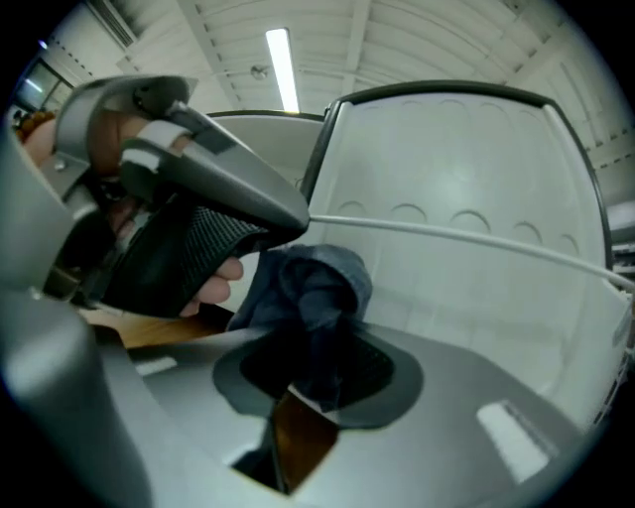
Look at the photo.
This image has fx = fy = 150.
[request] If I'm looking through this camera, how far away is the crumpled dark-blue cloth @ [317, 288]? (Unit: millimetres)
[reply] 98mm
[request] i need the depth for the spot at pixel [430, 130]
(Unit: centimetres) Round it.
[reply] 13cm
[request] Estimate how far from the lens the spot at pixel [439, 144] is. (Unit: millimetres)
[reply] 124mm
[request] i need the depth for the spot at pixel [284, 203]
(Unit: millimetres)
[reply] 78mm
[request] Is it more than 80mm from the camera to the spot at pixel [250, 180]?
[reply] no
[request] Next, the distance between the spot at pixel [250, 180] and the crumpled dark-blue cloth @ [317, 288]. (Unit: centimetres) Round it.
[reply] 8cm
